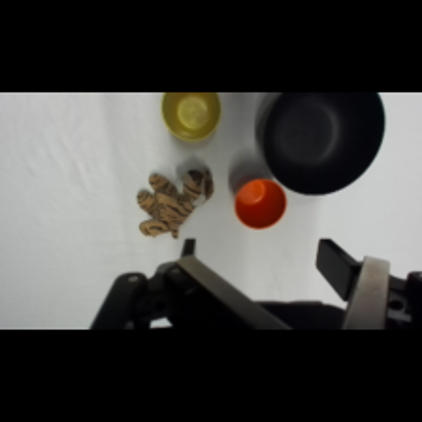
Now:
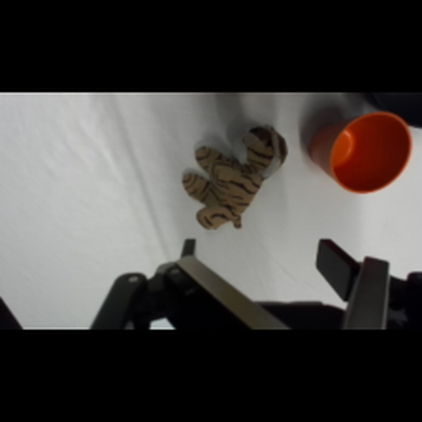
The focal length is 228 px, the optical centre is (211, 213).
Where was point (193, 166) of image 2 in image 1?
[146, 187]
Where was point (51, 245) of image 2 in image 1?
[18, 229]
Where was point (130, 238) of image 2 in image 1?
[88, 233]
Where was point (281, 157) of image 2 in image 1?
[206, 195]
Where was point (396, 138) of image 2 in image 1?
[280, 196]
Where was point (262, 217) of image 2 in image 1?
[195, 233]
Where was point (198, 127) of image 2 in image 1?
[155, 159]
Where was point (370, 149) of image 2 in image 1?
[270, 199]
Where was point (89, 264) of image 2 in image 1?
[48, 249]
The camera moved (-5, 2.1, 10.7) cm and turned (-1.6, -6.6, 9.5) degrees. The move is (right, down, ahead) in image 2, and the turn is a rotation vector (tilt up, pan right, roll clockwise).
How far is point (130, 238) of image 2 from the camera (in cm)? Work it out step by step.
In image 1: (88, 233)
Lens distortion: small
With the camera's turn undone = (88, 233) rotated by (1.6, 6.6, -9.5) degrees = (124, 243)
Disparity in x = 124 - 130 = -6 px, too small to triangulate
Depth ~ 35.2 cm
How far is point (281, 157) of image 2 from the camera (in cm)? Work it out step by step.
In image 1: (206, 195)
Lens distortion: small
With the camera's turn undone = (206, 195) rotated by (1.6, 6.6, -9.5) degrees = (229, 187)
Disparity in x = 229 - 281 = -52 px
Pixels from centre = 229 - 211 = 18 px
Depth = (focal length * move right - pixels from centre * move ahead) / disparity = (228 * (-5) - 18 * 10.7) / (-52) = (-1140 - 192.6) / (-52) = -1332.6 / (-52) = 25.6 cm
